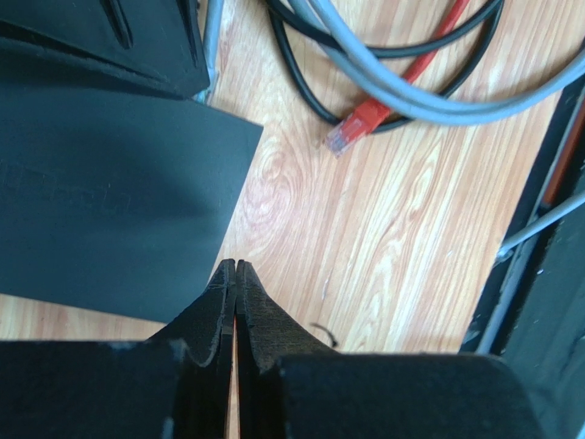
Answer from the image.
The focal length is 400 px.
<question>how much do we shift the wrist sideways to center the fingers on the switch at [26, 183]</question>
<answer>0.083 metres to the left</answer>
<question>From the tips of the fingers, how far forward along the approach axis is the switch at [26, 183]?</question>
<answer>0.030 metres</answer>
